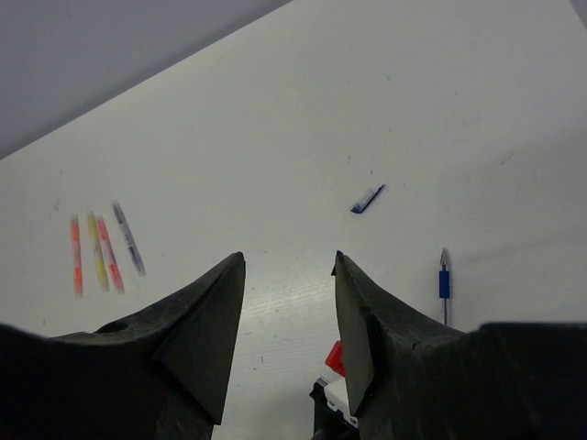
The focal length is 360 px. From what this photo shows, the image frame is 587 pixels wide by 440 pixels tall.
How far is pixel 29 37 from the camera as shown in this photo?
55.5 cm

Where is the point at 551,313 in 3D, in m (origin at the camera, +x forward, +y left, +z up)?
(0.347, -0.244, -0.093)

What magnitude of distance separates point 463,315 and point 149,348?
379 millimetres

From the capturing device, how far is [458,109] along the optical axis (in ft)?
1.40

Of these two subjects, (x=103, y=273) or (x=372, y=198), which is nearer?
(x=372, y=198)

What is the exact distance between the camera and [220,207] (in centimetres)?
53.0

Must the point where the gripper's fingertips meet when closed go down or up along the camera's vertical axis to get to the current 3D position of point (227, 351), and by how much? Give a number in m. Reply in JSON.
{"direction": "down", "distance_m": 0.026}

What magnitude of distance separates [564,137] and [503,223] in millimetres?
110

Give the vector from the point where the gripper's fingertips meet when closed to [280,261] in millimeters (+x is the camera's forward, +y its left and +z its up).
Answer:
(323, 22, -39)

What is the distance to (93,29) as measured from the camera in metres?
0.56

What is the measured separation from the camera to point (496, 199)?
389 mm

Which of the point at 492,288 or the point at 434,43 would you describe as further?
the point at 434,43

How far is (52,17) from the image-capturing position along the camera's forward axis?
0.53 meters

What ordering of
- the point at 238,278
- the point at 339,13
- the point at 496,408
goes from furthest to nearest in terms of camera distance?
the point at 339,13 → the point at 238,278 → the point at 496,408

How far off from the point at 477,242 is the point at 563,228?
0.08 m

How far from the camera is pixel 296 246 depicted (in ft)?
1.54

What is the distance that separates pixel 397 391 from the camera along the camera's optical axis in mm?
55

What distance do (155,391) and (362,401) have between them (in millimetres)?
44

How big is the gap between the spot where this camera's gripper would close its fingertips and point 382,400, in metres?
0.09

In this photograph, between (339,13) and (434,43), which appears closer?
(434,43)

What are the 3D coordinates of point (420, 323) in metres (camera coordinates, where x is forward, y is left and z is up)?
(0.078, -0.026, -0.023)

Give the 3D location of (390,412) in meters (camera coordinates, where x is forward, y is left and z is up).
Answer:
(0.066, -0.016, -0.036)

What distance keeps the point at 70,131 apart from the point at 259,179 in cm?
46.9

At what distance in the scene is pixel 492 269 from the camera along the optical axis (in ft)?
1.23

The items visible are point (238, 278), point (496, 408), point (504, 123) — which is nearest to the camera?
point (496, 408)

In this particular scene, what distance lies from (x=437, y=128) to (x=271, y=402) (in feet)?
1.27

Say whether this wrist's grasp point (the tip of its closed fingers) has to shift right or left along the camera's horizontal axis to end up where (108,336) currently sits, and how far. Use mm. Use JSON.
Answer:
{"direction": "left", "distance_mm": 30}
